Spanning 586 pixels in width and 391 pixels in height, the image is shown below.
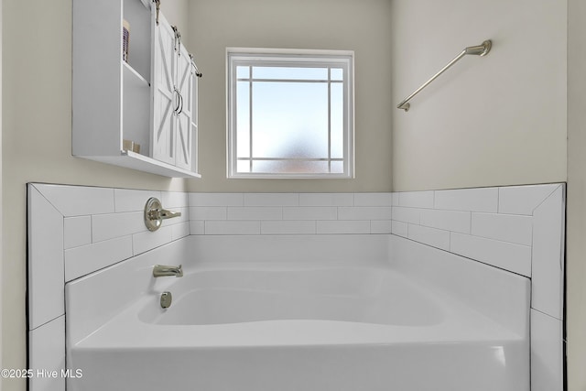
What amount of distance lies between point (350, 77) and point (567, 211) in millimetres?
1647

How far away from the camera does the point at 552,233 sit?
87 cm

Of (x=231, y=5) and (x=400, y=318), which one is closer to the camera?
(x=400, y=318)

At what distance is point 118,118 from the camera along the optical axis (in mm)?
953

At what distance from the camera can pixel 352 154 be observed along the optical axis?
2193 millimetres

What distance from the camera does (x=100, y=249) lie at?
3.54 feet

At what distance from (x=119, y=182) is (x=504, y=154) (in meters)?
1.40

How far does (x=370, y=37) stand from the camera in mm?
2121

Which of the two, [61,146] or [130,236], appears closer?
[61,146]

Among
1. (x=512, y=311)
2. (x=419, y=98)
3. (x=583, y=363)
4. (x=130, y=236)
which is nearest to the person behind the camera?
(x=583, y=363)

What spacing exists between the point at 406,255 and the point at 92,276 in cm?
155

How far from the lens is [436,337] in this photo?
939 millimetres

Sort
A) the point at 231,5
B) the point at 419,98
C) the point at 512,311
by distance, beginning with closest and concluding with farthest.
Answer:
1. the point at 512,311
2. the point at 419,98
3. the point at 231,5

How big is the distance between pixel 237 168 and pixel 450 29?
4.79 feet

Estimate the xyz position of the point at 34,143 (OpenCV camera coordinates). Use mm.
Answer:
(-673, -136, 815)

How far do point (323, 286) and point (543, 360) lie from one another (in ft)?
3.78

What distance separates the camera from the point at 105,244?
1111 millimetres

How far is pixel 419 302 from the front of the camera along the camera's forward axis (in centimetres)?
139

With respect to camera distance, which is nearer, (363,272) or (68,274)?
(68,274)

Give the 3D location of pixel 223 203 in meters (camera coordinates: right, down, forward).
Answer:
(-0.46, 0.05, 2.08)

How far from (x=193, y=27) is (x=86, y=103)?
4.49 ft

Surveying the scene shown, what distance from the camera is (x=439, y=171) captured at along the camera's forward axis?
4.93ft

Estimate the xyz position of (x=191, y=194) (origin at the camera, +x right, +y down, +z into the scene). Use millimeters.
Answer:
(-668, -6, 2066)
